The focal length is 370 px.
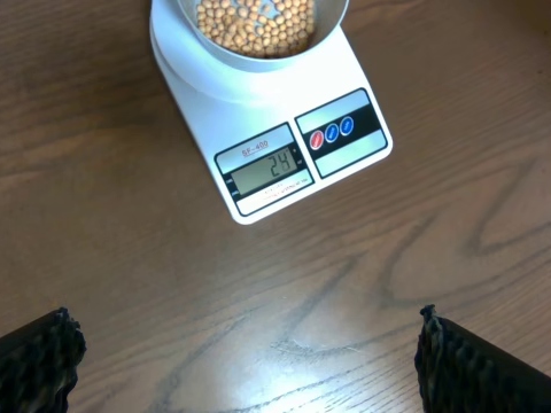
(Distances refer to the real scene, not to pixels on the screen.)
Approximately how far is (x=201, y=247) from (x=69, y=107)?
159 millimetres

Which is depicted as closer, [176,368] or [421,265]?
[176,368]

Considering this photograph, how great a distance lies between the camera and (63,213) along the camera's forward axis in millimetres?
290

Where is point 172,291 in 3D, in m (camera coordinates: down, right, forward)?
(0.070, -0.085, 0.301)

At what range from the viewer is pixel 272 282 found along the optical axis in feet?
1.035

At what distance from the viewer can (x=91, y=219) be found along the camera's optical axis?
29.4 cm

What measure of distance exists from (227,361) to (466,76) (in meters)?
0.338

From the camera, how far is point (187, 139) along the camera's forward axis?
1.022ft

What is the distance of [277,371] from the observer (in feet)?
1.020

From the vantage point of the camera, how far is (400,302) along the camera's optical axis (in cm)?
33.3

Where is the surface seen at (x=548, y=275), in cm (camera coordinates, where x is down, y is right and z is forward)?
(6.5, 25.4, 36.0)

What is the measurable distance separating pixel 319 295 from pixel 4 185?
273mm

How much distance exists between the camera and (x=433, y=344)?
0.099 meters

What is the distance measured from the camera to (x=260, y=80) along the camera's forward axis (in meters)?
0.279

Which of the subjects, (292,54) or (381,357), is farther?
(381,357)

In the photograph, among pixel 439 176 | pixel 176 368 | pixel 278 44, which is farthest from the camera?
pixel 439 176

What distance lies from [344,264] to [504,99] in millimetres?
223

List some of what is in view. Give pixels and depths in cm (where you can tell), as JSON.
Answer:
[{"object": "bowl", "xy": [253, 49]}, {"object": "display", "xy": [264, 171], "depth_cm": 30.2}]
